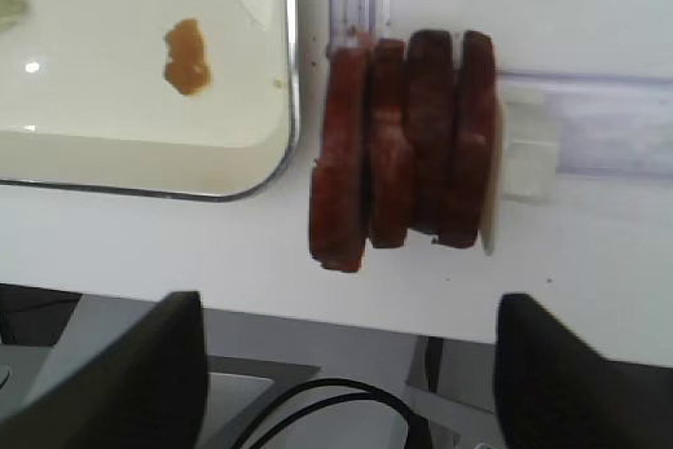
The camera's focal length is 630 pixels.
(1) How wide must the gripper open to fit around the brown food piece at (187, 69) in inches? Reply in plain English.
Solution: Around 0.5 in across.
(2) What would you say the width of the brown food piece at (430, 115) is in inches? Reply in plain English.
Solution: Maybe 0.4 in.
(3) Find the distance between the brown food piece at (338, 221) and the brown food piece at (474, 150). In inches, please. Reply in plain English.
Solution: The distance is about 1.5 in.
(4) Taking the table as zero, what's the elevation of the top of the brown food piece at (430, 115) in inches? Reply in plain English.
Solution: It reaches 2.2 in.
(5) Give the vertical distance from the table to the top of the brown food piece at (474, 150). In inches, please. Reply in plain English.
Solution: It reaches 2.3 in.
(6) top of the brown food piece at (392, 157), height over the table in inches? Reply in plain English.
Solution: Its top is 2.3 in up.
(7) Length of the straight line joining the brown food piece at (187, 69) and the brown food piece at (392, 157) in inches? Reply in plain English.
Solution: My estimate is 3.8 in.
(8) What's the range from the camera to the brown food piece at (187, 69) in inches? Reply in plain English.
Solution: Estimated at 8.6 in.
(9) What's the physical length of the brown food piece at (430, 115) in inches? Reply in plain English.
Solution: I'd put the brown food piece at (430, 115) at 2.1 in.
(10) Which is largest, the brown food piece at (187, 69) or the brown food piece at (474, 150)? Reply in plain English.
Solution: Going with the brown food piece at (474, 150).
